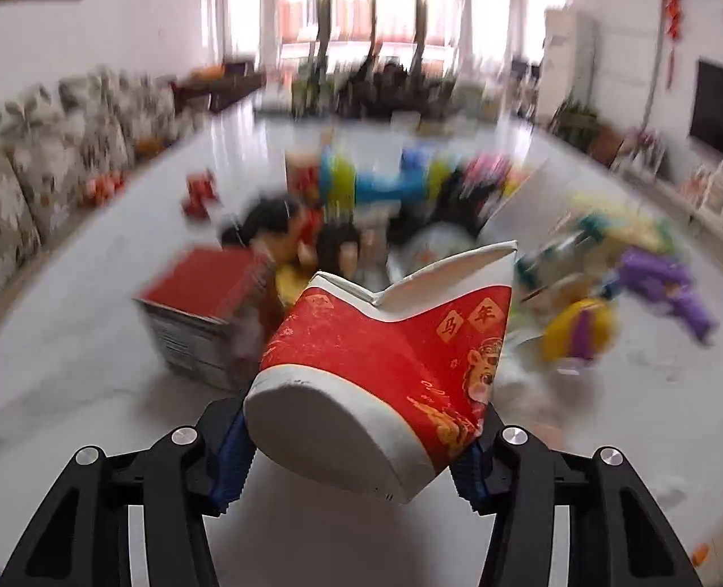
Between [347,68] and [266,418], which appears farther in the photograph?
[347,68]

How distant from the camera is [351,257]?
0.204m

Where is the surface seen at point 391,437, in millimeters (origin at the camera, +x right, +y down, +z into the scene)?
(6, 29, 66)

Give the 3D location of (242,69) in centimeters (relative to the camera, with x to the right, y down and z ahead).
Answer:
(-103.4, -197.2, 249.7)

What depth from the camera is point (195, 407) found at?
0.462 ft

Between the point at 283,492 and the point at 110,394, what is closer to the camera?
the point at 283,492

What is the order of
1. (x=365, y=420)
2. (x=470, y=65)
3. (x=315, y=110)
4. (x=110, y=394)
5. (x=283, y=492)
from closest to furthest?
(x=365, y=420), (x=283, y=492), (x=110, y=394), (x=315, y=110), (x=470, y=65)

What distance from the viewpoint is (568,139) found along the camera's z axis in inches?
95.37

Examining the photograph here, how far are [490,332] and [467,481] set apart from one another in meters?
0.037

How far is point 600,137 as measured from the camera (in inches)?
44.09

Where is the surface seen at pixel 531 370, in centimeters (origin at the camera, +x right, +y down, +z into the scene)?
(8.9, 4.0, 16.4)

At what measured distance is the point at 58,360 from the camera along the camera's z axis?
149 mm

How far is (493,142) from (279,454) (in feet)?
2.105

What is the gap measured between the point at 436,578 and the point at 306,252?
180 millimetres

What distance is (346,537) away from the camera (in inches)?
3.99

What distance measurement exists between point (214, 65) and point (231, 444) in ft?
13.788

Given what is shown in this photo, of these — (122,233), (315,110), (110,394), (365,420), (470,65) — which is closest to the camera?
(365,420)

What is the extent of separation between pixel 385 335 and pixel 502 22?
4.752 meters

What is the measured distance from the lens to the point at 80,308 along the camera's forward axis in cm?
18.7

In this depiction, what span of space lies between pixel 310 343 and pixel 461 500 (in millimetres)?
91

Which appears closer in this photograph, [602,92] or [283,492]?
[283,492]

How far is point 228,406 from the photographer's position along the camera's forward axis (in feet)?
0.290

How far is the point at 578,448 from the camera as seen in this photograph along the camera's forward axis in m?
0.126
